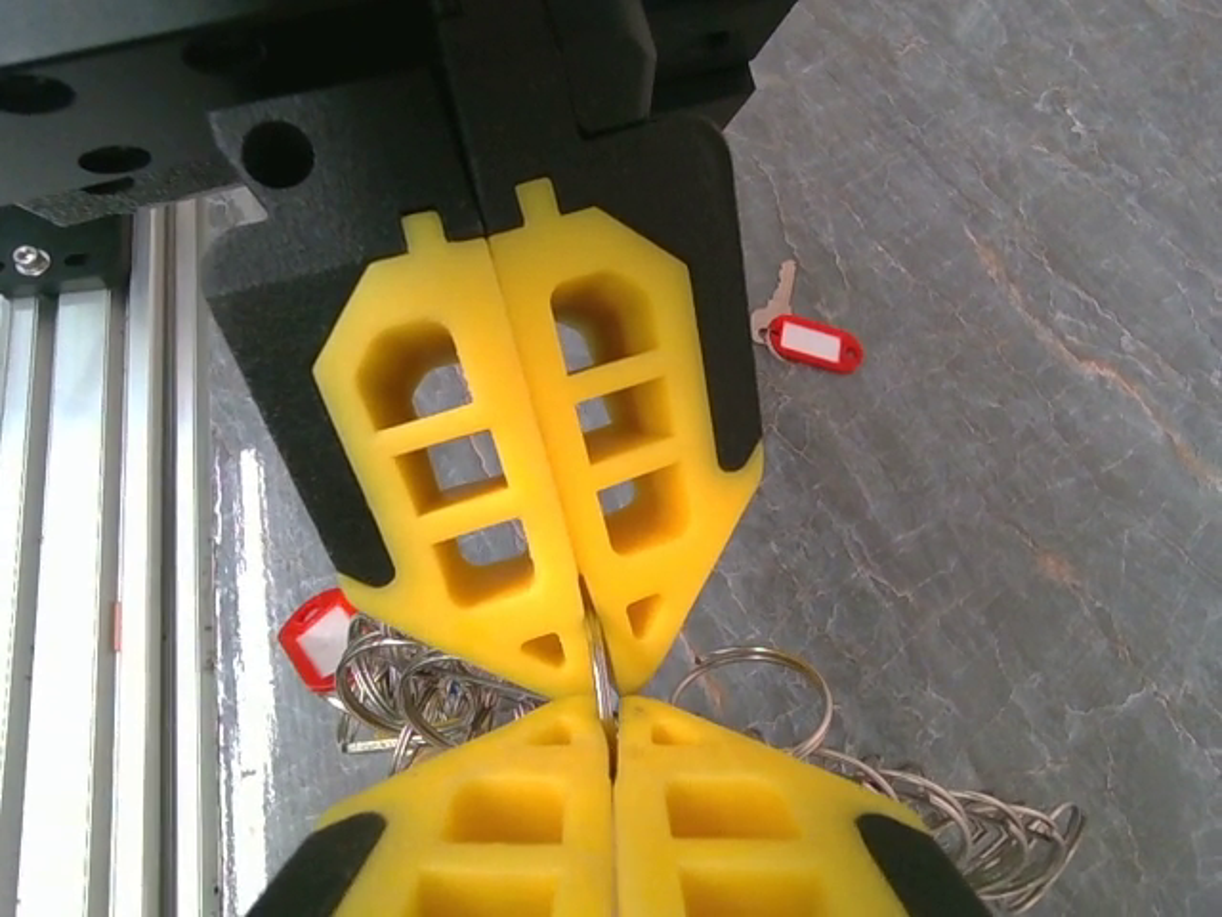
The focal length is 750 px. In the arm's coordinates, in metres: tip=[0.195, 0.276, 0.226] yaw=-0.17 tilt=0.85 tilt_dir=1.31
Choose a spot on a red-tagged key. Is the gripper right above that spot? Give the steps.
Red-tagged key: pixel (808, 342)
Spot straight below the gripper: (564, 751)
Gap right in the image ≈ 0.113 m
Gap up in the image ≈ 0.184 m
Image right, in the arm's axes = (cos(yaw), sin(yaw)) = (cos(-0.17), sin(-0.17)) = (0.986, -0.169)
Image up, in the arm's axes = (-sin(yaw), cos(yaw)) = (0.169, 0.986)
Move = gap right × image right + gap up × image up = 0.113 × (0.986, -0.169) + 0.184 × (0.169, 0.986) = (0.143, 0.162) m
Target = tip + move = (0.195, 0.276) + (0.143, 0.162) = (0.338, 0.438) m
Length of the move = √(0.143² + 0.162²) = 0.216 m
Lined up (within 0.02 m)? 0.216 ≥ 0.02, so no
